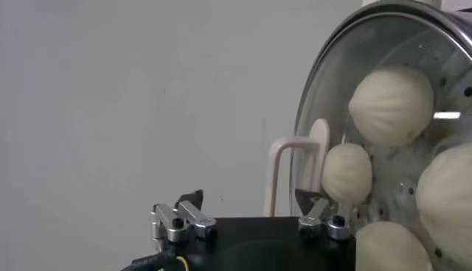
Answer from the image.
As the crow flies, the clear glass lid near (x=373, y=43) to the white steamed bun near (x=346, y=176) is 14.3cm.
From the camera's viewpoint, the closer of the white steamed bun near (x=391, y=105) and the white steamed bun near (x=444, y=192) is the white steamed bun near (x=444, y=192).
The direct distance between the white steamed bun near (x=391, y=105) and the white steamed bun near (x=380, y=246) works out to 12.2cm.
